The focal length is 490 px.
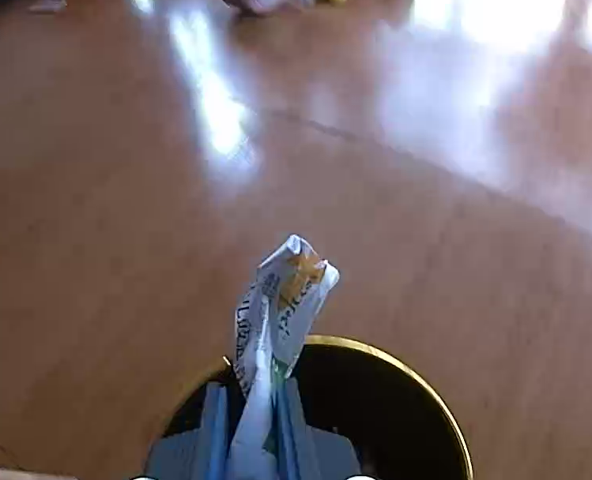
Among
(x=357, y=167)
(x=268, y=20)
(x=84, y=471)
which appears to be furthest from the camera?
(x=268, y=20)

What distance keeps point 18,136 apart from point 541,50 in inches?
54.53

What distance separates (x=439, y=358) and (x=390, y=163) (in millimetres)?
385

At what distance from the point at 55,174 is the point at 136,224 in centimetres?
26.5

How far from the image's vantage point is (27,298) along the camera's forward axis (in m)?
0.717

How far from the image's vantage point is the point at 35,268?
0.757m

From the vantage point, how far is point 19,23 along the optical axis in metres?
1.509

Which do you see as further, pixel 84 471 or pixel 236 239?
pixel 236 239

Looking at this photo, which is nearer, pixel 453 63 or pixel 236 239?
pixel 236 239

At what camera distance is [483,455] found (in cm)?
54.4

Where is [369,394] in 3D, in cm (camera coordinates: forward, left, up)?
(38.0, -6.2, -12.5)

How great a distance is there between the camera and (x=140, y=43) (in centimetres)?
123.2

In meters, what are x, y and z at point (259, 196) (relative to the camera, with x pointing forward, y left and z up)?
(0.834, 0.062, 0.076)

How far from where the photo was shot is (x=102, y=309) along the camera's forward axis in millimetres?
700

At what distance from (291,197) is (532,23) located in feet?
3.504

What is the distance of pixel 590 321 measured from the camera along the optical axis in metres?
0.652

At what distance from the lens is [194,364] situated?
639 mm
